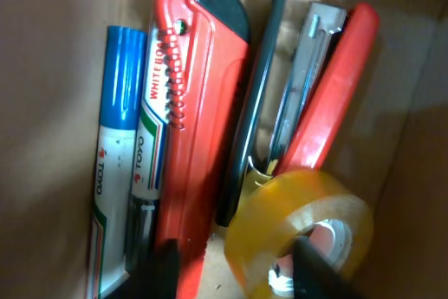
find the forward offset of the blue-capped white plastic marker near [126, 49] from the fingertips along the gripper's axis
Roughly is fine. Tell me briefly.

Approximately 36 millimeters.

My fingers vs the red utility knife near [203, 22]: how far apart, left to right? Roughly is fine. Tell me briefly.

About 8 millimeters left, I think.

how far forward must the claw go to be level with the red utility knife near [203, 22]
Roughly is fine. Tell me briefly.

Estimated 30 millimeters.

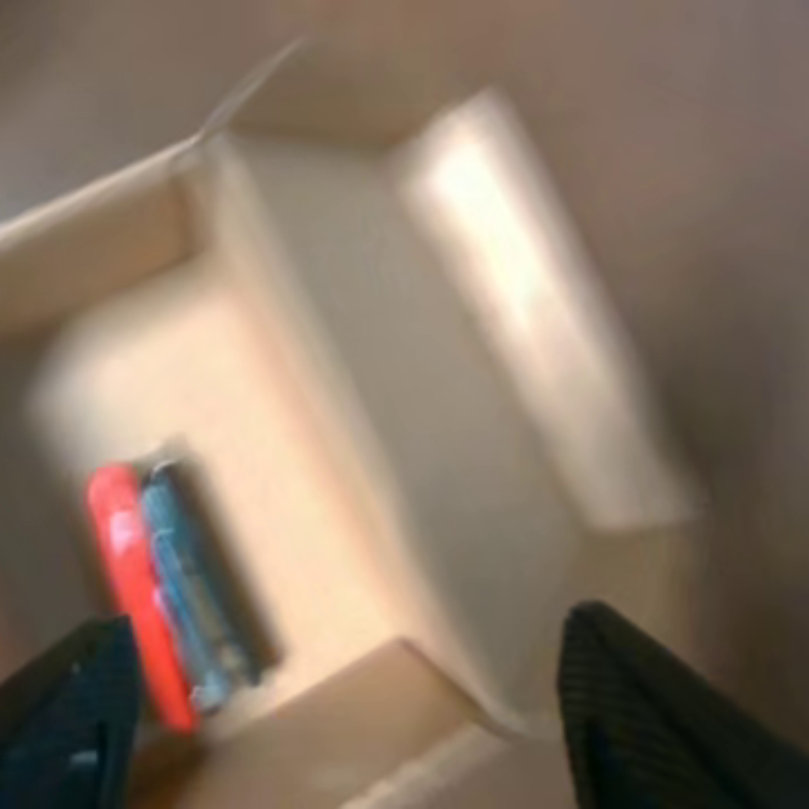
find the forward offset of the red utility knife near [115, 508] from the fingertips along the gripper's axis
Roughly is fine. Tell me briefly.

Approximately 179 millimeters.

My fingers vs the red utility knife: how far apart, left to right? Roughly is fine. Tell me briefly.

About 93 millimeters left, I think.

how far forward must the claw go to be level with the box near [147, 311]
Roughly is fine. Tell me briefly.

Estimated 222 millimeters.

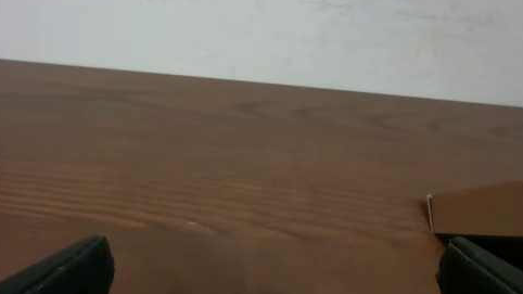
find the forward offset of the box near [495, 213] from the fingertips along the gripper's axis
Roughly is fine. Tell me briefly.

Approximately 140 millimeters.

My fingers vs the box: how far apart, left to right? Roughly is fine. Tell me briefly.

About 169 millimeters right, I think.

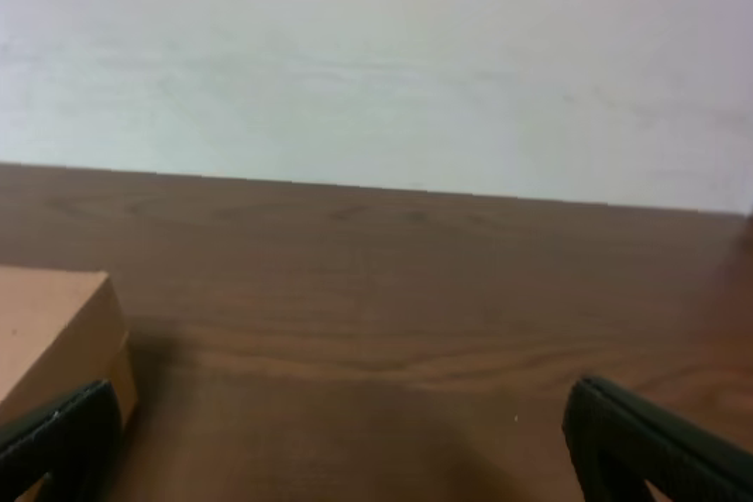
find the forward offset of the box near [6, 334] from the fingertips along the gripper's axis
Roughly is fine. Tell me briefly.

Approximately 92 millimeters.

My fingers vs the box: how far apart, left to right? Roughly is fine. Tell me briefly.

About 144 millimeters left, I think.

